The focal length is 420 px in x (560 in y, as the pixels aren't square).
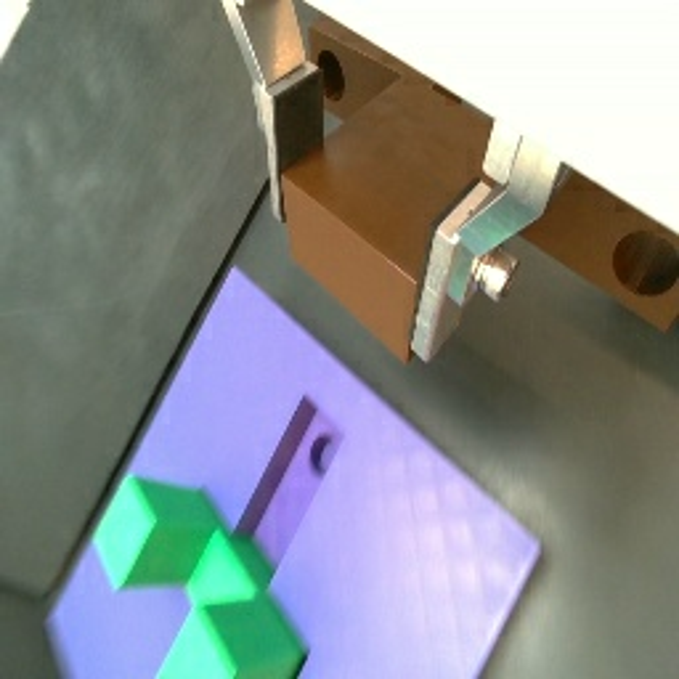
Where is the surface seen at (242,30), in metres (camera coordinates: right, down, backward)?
(-0.029, -0.077, -0.136)

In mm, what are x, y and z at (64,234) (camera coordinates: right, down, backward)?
(-224, -68, -346)

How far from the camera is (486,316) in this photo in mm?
265

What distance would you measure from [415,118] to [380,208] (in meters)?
0.050

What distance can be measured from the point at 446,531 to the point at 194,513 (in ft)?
0.452

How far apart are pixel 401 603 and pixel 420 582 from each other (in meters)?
0.012

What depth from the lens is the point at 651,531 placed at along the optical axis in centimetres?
20.1

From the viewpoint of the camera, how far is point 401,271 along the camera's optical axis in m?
0.129

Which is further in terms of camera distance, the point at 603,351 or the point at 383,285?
the point at 603,351

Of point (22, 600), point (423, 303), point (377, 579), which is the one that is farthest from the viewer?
point (22, 600)

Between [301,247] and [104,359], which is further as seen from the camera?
[104,359]

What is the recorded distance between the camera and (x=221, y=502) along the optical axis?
0.831ft

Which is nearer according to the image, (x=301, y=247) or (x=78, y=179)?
(x=301, y=247)

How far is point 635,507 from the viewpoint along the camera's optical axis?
20.6 cm

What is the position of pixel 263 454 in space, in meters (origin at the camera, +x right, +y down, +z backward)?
(-0.040, 0.050, -0.248)

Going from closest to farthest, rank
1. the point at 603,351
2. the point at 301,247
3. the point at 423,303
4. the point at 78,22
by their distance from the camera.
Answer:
the point at 423,303 → the point at 301,247 → the point at 603,351 → the point at 78,22

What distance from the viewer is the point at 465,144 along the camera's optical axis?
16.5 cm

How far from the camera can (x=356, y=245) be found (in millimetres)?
142

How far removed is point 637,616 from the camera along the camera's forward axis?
7.67 inches

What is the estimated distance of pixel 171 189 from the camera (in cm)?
36.1

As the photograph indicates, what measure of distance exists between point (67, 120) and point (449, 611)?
0.383 m

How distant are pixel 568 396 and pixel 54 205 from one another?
0.395 m

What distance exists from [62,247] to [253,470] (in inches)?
9.29
